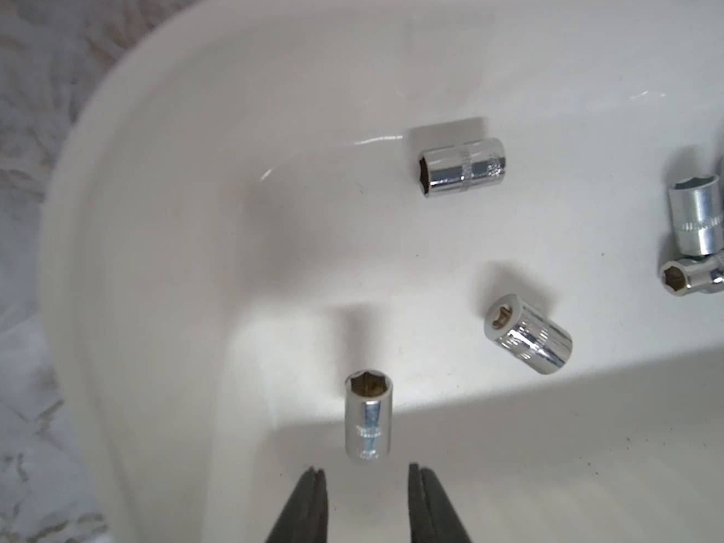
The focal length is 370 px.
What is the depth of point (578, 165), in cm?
12.4
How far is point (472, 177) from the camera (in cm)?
11.6
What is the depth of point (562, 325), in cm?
13.9
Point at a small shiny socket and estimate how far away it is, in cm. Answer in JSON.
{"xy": [517, 328], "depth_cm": 12.7}
